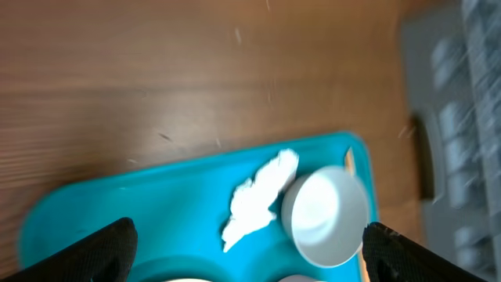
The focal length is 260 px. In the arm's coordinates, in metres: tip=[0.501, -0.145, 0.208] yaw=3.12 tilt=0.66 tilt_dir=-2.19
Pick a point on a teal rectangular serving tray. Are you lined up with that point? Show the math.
Teal rectangular serving tray: pixel (173, 197)
Spot straight below the gripper: (176, 184)
Gap right in the picture ≈ -0.003 m
Gap up in the picture ≈ -0.014 m
Picture right, in the arm's axes = (cos(yaw), sin(yaw)) = (cos(3.12), sin(3.12)) = (-1.000, 0.022)
Picture up, in the arm's axes = (-sin(yaw), cos(yaw)) = (-0.022, -1.000)
Move = gap right × picture right + gap up × picture up = -0.003 × (-1.000, 0.022) + (-0.014) × (-0.022, -1.000) = (0.003, 0.014) m
Target = tip + move = (0.501, -0.145) + (0.003, 0.014) = (0.504, -0.131) m
Length of the move = √(0.003² + 0.014²) = 0.014 m
Lined up (within 0.02 m)? 0.014 < 0.02, so yes
